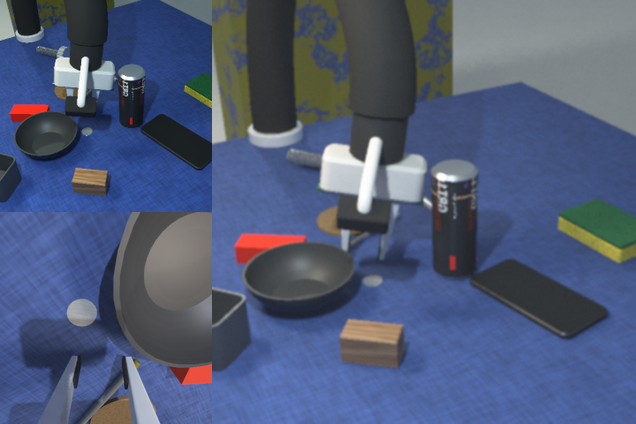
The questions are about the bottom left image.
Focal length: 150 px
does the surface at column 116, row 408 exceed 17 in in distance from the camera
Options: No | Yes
No
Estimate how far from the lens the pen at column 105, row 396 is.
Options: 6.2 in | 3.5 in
6.2 in
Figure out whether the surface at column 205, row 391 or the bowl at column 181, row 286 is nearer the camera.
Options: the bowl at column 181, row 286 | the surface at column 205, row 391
the bowl at column 181, row 286
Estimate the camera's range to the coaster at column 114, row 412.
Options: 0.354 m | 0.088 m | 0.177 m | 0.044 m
0.177 m
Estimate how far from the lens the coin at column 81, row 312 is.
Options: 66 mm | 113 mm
113 mm
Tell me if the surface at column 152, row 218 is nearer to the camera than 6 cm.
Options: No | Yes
No
